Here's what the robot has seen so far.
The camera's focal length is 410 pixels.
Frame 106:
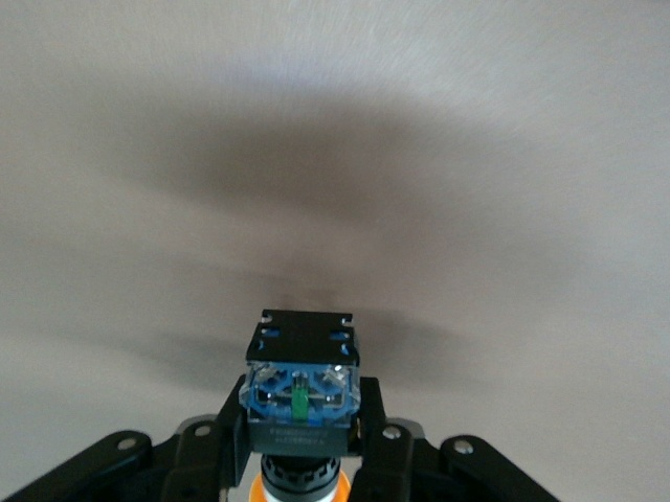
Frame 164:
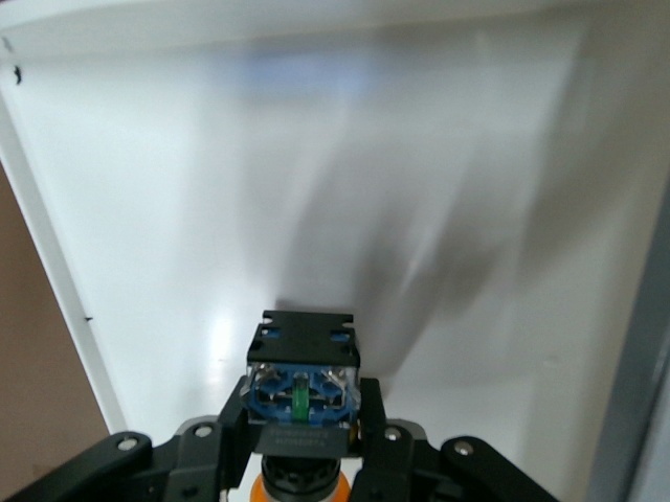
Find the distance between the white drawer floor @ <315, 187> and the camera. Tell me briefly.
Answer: The camera is 14.0 cm from the white drawer floor @ <315, 187>.
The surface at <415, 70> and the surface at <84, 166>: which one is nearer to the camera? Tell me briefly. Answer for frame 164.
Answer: Closer: the surface at <415, 70>
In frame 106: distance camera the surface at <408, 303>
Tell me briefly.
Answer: The depth is 16.2 cm.
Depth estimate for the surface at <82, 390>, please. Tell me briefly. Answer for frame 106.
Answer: The surface at <82, 390> sits about 18.1 cm away.
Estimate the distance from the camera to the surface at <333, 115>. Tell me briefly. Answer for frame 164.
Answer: Maybe 12.9 cm.
